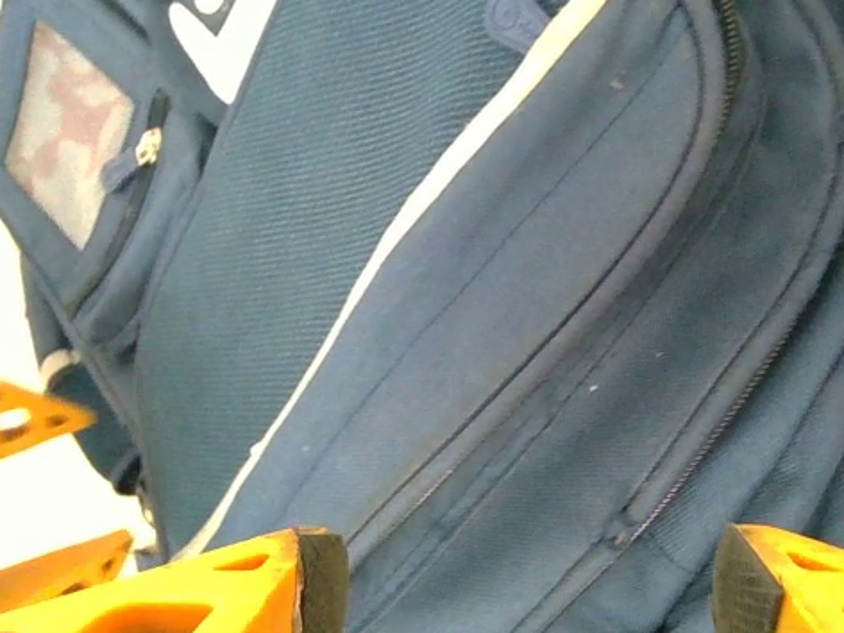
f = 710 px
Input: Imagine wiping the image blank with a sideways stroke beginning at the right border. Does the bag located at (601, 233) vanish ahead of the centre point?
Output: Yes.
Input: Should an alarm that triggers when the zip located at (147, 149) is right of the gripper in the camera view stay silent?
Output: Yes.
